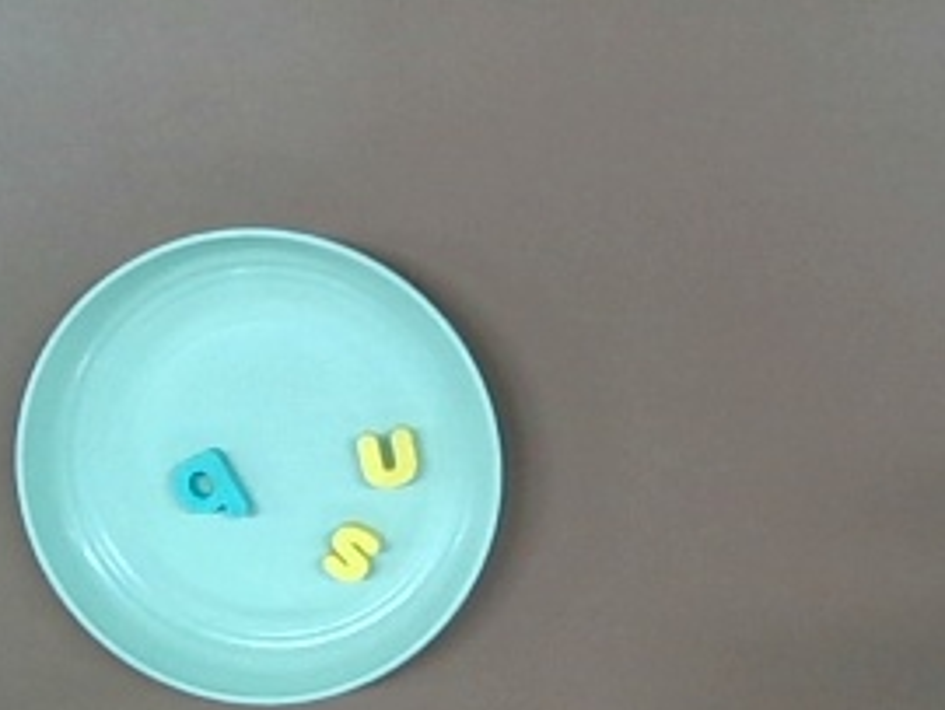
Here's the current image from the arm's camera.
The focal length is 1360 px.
1. Does the width of the blue plate exceed 4 inches?
Yes.
2. Please tell me the depth of the blue plate as seen from the camera.
22.2 inches.
